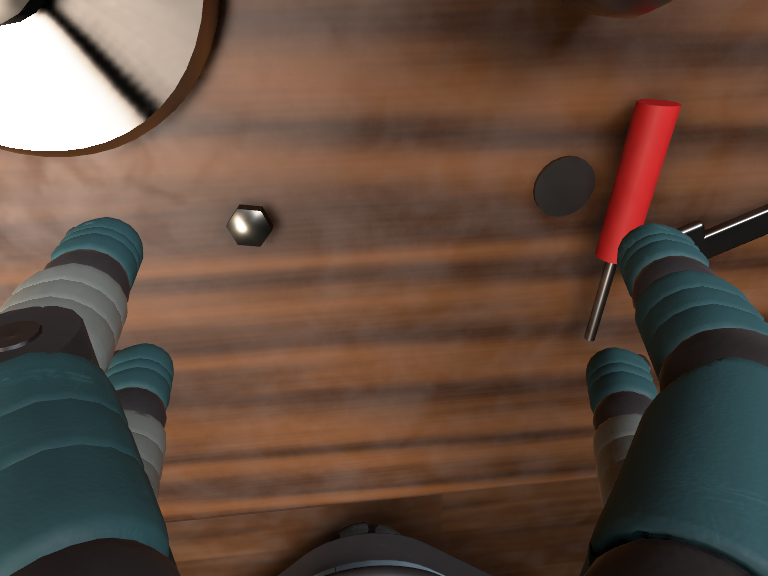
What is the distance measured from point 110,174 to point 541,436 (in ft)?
1.298

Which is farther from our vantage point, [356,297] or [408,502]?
[408,502]

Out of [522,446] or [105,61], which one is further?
[522,446]

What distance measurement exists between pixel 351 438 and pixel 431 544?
32.1 cm

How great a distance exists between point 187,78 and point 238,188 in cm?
6.6

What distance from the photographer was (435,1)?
253 millimetres

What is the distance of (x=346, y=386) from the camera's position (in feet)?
1.260

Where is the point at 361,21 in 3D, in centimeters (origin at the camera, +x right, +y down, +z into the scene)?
(-1.2, -14.1, 25.4)

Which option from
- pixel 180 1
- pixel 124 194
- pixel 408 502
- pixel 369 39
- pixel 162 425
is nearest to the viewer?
pixel 162 425

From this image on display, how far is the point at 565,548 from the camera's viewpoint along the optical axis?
67.4 cm

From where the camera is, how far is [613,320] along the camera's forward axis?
375mm

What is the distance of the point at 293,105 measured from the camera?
0.894 feet

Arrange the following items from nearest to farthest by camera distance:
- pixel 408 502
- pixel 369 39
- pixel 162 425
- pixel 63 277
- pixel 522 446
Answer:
1. pixel 63 277
2. pixel 162 425
3. pixel 369 39
4. pixel 522 446
5. pixel 408 502

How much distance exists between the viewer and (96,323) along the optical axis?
0.266ft

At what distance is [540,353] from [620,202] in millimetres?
136

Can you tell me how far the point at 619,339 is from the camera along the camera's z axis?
38.5 cm

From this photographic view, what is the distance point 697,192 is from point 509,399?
0.208 meters

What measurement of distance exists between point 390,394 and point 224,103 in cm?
24.6

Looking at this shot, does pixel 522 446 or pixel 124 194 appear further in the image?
pixel 522 446

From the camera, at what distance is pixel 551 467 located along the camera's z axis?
0.461m

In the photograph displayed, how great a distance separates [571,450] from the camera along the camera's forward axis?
1.478 feet

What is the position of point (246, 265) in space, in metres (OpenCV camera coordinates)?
(-0.092, -0.015, 0.321)

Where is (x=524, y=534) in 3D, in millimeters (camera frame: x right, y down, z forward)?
(189, 332, 647)
